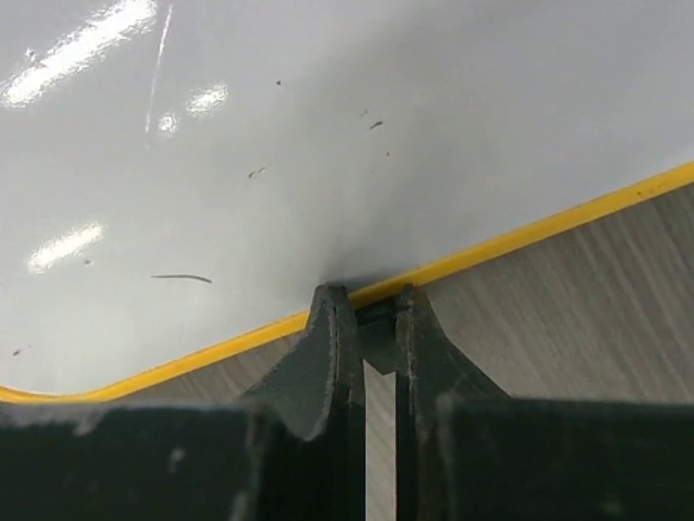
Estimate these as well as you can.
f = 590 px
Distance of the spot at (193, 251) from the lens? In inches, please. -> 6.7
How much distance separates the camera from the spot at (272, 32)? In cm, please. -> 13.7
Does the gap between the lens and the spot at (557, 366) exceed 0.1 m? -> yes
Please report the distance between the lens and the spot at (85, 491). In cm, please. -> 3.3
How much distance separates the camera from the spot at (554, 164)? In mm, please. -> 146
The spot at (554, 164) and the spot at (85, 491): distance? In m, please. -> 0.137
